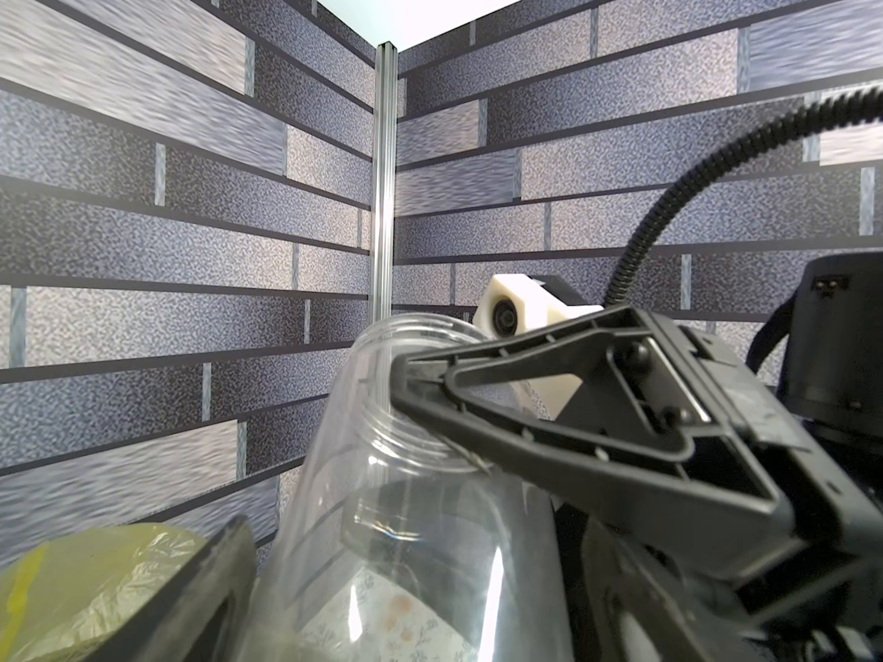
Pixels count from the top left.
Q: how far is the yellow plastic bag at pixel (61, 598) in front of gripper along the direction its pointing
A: roughly 4.0 cm
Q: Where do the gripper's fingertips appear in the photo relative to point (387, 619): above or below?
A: above
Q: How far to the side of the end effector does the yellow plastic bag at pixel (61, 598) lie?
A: 15.6 cm left
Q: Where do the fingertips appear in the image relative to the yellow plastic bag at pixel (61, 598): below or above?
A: above
